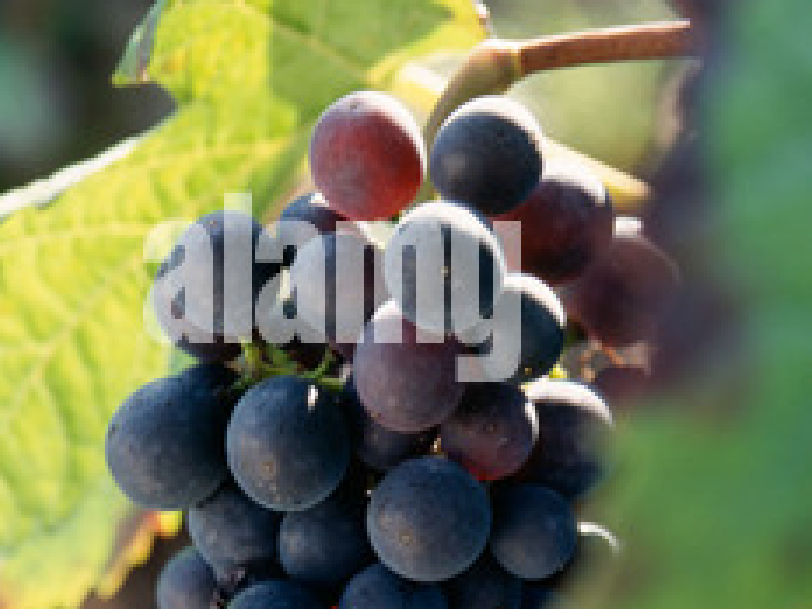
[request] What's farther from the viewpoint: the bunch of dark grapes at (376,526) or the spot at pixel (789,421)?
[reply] The bunch of dark grapes at (376,526), I'd say.
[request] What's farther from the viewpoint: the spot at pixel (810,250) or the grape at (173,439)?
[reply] The grape at (173,439), I'd say.
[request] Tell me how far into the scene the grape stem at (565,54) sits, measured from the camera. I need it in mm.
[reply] 311 millimetres.
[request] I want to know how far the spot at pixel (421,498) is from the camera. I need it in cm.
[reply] Around 28.5 centimetres.
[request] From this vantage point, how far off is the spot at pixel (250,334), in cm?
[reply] Its depth is about 29.6 centimetres.
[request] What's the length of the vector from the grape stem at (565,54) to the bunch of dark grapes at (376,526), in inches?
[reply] It's about 2.5 inches.
